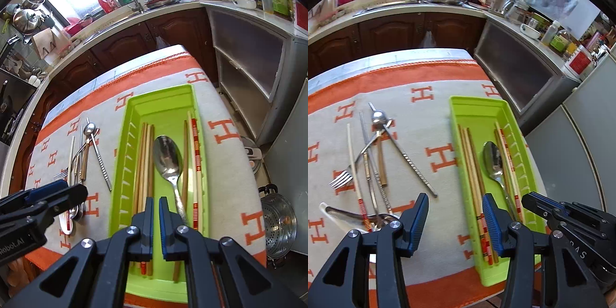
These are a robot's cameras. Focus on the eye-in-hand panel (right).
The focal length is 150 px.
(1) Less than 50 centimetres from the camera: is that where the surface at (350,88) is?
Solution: Yes
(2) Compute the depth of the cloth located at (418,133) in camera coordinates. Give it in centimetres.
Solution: 24.2
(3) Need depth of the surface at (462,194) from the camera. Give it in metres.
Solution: 0.217
